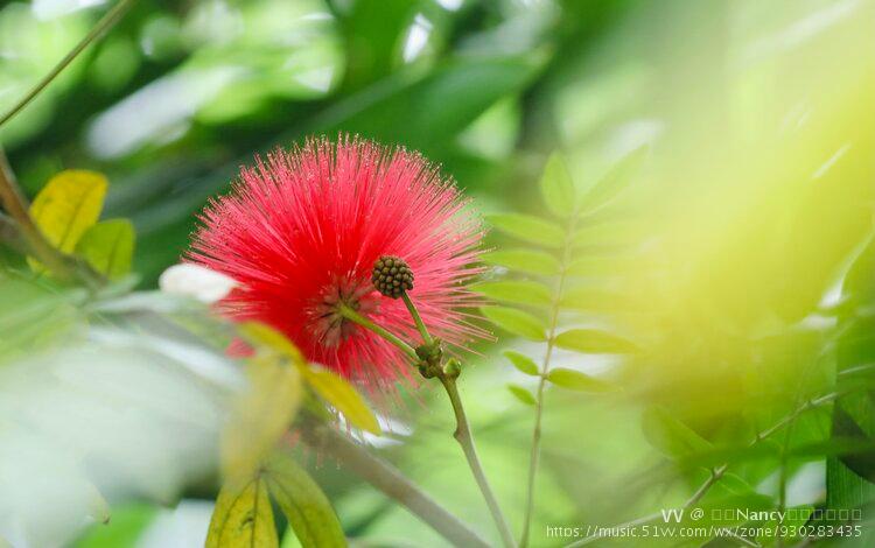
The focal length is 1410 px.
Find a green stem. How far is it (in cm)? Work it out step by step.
Position in the image: (377, 330)
Edges: (340, 307), (418, 357)
Span in the image = √((418 - 340)² + (357 - 307)²) = 93 px
Physical span ≈ 2.3 cm
Depth = focal length · physical span / span in the image = 1410 · 2.3 / 93 = 34.9 cm
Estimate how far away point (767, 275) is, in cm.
40.1
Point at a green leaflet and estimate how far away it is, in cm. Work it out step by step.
Position in the image: (594, 342)
Edges: (555, 338), (636, 346)
Span in the image = √((636 - 555)² + (346 - 338)²) = 81 px
Physical span ≈ 2.1 cm
Depth = focal length · physical span / span in the image = 1410 · 2.1 / 81 = 36.6 cm
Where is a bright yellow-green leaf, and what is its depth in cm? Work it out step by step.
Position in the image: (260, 415)
Edges: (231, 479), (282, 363)
Span in the image = √((282 - 231)² + (479 - 363)²) = 127 px
Physical span ≈ 2.6 cm
Depth = focal length · physical span / span in the image = 1410 · 2.6 / 127 = 28.9 cm
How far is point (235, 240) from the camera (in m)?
0.36
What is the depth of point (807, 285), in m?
0.39
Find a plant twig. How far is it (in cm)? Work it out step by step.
Position in the image: (540, 390)
Edges: (522, 546), (573, 215)
Span in the image = √((573 - 522)² + (546 - 215)²) = 335 px
Physical span ≈ 8.6 cm
Depth = focal length · physical span / span in the image = 1410 · 8.6 / 335 = 36.2 cm
